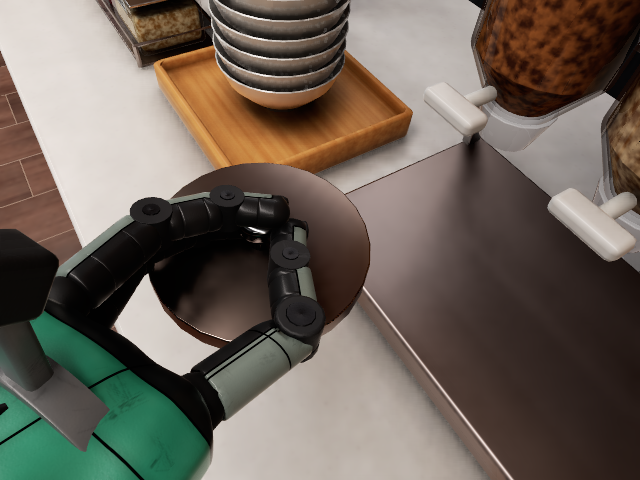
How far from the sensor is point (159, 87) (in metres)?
0.635

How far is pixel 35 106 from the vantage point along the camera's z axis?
0.606 metres

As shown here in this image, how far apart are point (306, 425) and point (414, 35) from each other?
2.102 feet

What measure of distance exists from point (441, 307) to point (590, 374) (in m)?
0.136

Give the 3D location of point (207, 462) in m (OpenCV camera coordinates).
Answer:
(-0.036, 0.071, 0.149)

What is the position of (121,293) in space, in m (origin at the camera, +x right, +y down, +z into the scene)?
(-0.084, 0.023, 0.198)

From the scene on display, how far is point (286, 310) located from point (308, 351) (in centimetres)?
1.8

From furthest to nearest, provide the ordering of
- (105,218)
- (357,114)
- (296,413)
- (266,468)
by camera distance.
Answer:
(357,114)
(105,218)
(296,413)
(266,468)

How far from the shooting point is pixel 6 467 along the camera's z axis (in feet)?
0.380

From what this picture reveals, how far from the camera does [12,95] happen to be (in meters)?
2.004

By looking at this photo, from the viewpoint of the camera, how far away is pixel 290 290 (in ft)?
0.633

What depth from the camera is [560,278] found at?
0.462 meters

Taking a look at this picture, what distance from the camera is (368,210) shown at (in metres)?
0.498

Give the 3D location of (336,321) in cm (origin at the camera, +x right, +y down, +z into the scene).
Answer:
(0.8, 4.1, 23.3)

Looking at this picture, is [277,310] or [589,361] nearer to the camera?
[277,310]

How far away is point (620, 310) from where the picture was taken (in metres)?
0.445

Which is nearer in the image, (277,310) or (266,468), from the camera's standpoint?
(277,310)

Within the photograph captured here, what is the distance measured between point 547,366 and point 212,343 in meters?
0.315

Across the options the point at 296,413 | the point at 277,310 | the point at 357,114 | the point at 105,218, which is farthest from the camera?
the point at 357,114

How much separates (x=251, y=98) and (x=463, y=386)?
0.381 meters

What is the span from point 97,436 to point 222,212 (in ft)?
0.354

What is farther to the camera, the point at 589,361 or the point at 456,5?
the point at 456,5

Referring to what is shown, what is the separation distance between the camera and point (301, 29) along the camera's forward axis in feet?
1.529
